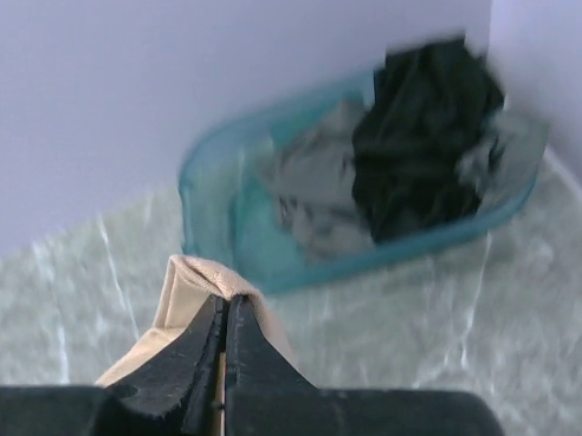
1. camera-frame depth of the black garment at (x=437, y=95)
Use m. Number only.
0.460
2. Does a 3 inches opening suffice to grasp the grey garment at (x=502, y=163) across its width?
Yes.
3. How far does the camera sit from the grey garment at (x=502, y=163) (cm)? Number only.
45.0
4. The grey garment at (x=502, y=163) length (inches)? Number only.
3.4
